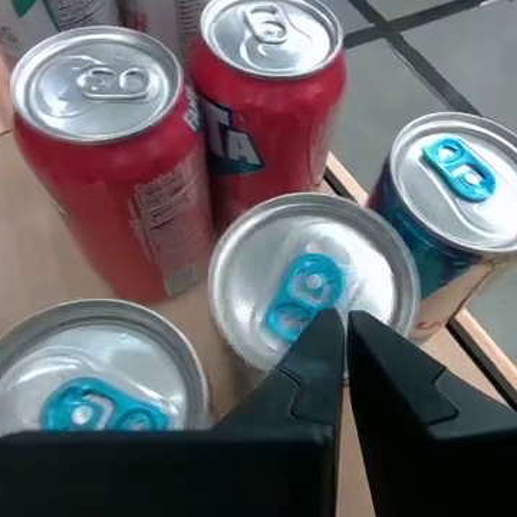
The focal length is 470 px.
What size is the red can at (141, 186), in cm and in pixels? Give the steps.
Real size ~ 12.5 cm
Opposite edges: (61, 33), (193, 285)
Size in the image = sqrt((193 - 61)**2 + (285 - 33)**2) = 284 px
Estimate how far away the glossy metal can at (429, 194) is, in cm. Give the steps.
Real size ~ 4.8 cm
Opposite edges: (390, 151), (499, 272)
Size in the image = sqrt((499 - 390)**2 + (272 - 151)**2) = 163 px
Distance = focal length * real size / size in the image = 470 * 4.8 / 163 = 13.8 cm
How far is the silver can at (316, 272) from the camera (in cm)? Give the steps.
Real size ~ 5.3 cm
Opposite edges: (210, 301), (406, 249)
Size in the image = sqrt((406 - 210)**2 + (301 - 249)**2) = 203 px
Distance = focal length * real size / size in the image = 470 * 5.3 / 203 = 12.3 cm
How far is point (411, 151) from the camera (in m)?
0.142
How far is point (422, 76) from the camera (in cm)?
167.9
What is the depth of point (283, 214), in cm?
12.3
